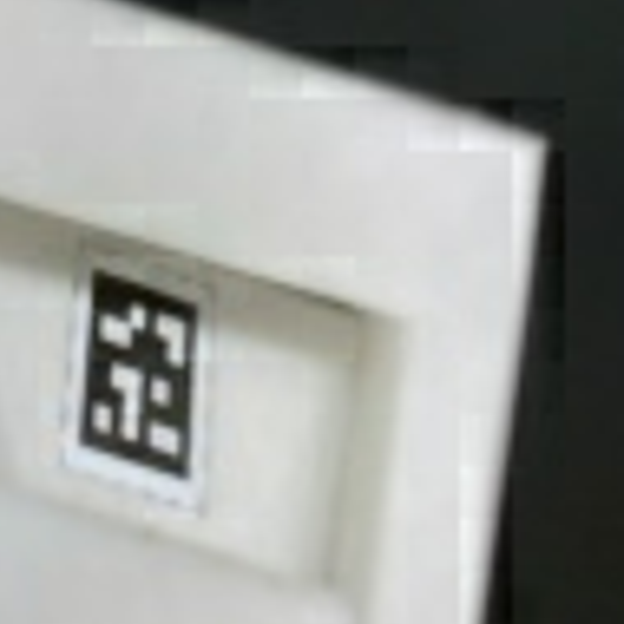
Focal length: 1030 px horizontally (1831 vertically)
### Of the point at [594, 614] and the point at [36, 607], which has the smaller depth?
the point at [36, 607]

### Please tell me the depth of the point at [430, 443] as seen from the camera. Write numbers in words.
nineteen centimetres

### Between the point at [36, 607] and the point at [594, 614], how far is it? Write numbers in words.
fourteen centimetres

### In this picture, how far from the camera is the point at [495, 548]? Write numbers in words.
twenty-three centimetres

